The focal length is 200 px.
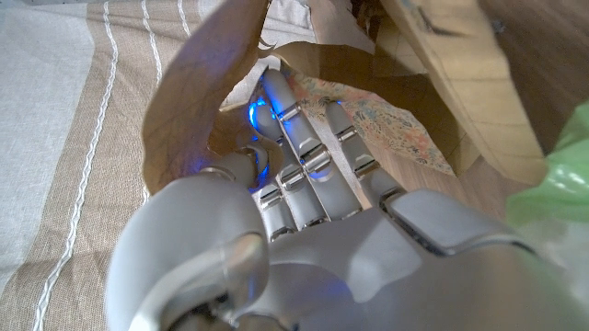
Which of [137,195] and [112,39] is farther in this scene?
[112,39]

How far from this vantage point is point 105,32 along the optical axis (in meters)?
0.55

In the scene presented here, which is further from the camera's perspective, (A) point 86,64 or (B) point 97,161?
(A) point 86,64

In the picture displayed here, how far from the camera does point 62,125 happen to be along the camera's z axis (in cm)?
42.5

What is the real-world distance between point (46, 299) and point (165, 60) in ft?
1.60

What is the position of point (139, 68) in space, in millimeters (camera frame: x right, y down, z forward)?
(-375, -234, 511)

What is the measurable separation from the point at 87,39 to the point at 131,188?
45.2cm

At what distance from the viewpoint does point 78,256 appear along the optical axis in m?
0.32

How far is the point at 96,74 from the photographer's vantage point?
49.6 cm

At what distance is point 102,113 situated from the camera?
0.45 meters

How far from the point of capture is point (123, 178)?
387 mm

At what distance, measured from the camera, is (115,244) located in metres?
0.34

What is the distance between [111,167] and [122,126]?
0.09 meters

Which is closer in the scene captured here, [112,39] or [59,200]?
[59,200]

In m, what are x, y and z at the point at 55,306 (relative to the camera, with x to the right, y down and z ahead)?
(-0.324, 0.173, 0.285)

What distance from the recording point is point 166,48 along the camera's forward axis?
0.54 meters

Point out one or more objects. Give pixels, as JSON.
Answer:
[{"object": "paper", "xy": [189, 101]}]

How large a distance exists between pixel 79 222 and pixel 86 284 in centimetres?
10.3
